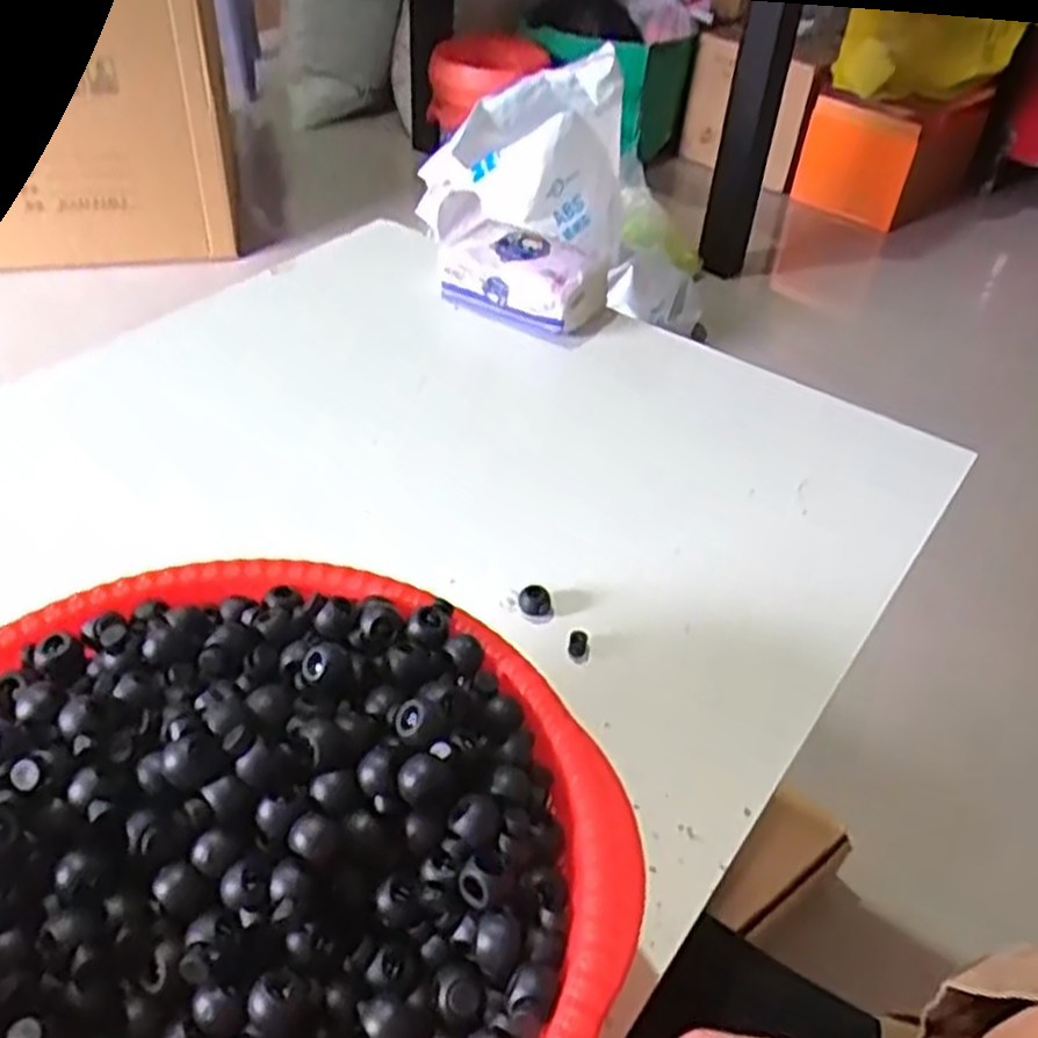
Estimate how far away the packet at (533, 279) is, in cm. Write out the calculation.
Edges: (439, 251), (605, 306)
Actual size ≈ 12.9 cm
Size in the image = √((605 - 439)² + (306 - 251)²) = 175 px
Focal length ≈ 910 px
Distance = focal length · actual size / size in the image = 910 · 12.9 / 175 = 67.1 cm
